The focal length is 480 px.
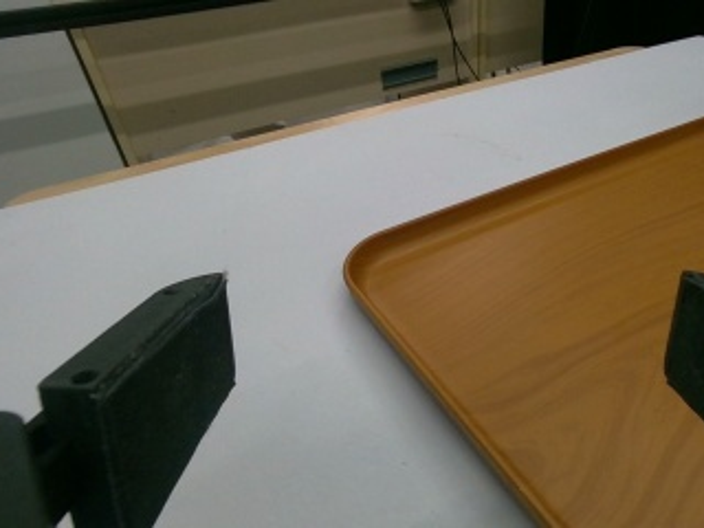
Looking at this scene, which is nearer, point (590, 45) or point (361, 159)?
point (361, 159)

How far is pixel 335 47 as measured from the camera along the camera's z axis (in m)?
1.398

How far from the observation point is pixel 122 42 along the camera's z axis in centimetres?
120.0

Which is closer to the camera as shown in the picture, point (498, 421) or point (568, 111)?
point (498, 421)

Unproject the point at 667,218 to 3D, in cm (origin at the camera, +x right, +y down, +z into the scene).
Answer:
(16.8, -2.4, 23.8)

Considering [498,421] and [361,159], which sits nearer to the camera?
[498,421]

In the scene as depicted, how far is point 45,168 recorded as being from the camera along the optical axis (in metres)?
1.232

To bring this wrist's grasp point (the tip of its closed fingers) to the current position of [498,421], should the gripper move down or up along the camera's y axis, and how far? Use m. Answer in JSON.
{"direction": "down", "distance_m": 0.046}

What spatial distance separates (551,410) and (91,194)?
14.20 inches

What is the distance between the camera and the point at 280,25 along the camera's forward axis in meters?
1.311

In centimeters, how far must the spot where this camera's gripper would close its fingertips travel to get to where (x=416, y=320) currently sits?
9.5

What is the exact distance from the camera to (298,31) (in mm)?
1337

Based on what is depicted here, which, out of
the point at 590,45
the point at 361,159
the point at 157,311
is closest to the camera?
the point at 157,311

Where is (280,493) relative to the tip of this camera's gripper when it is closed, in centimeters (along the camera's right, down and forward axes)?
(-4.2, 6.4, 3.9)

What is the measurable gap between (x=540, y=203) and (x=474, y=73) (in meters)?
1.501

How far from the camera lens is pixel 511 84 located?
489mm

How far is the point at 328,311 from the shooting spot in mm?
222

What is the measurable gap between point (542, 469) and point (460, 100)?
0.396 meters

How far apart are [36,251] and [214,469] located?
225 mm

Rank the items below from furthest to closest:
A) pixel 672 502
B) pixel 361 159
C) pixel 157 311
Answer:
pixel 361 159 → pixel 672 502 → pixel 157 311

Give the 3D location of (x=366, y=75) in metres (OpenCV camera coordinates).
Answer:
(0.048, -0.581, 1.474)

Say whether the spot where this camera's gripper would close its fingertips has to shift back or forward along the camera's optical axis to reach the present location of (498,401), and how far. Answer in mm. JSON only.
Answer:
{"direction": "forward", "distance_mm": 51}

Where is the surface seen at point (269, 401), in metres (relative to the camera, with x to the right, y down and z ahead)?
(-0.030, 0.052, 0.183)

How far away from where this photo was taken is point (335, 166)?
36.6 centimetres

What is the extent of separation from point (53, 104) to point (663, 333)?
4.446ft

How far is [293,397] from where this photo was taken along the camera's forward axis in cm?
18.3

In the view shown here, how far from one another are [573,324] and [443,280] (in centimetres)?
6.3
